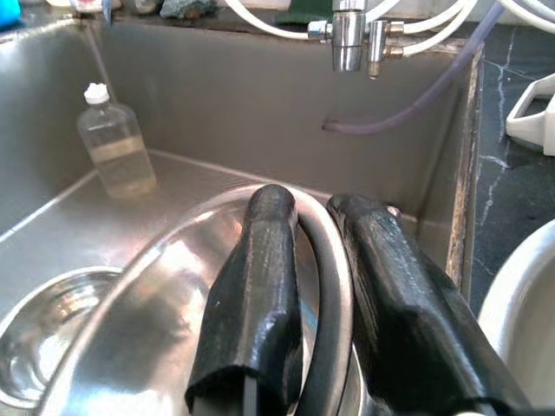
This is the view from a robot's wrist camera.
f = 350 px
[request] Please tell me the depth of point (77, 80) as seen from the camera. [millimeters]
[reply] Approximately 510 mm.
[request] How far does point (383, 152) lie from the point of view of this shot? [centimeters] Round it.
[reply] Approximately 41 cm.
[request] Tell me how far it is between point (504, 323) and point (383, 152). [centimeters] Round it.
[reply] Approximately 32 cm.
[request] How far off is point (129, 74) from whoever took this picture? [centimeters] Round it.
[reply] Approximately 52 cm.
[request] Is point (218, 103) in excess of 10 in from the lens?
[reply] Yes.
